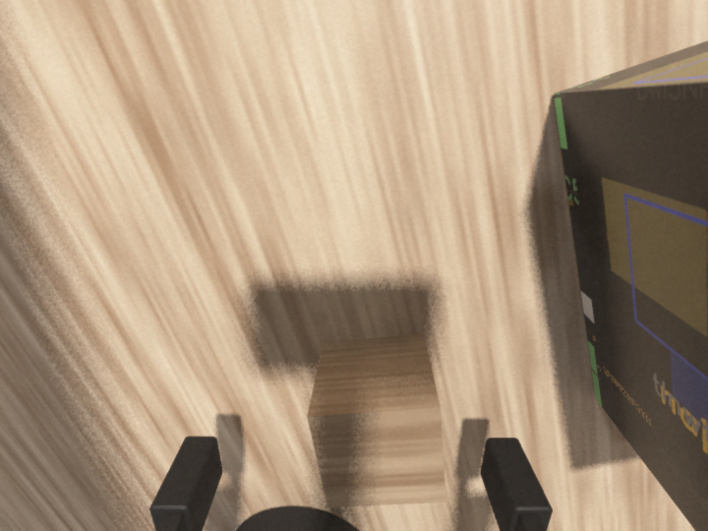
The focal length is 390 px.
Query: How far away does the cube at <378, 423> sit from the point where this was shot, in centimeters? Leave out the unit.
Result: 9.7
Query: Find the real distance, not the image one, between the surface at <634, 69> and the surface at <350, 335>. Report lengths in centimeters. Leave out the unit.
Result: 10.1
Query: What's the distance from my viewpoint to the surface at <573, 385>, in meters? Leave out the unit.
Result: 0.130
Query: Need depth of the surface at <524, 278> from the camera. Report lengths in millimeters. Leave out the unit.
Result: 116
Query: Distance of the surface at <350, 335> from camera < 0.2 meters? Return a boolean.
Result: True
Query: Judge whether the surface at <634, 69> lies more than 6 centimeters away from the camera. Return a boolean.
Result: True
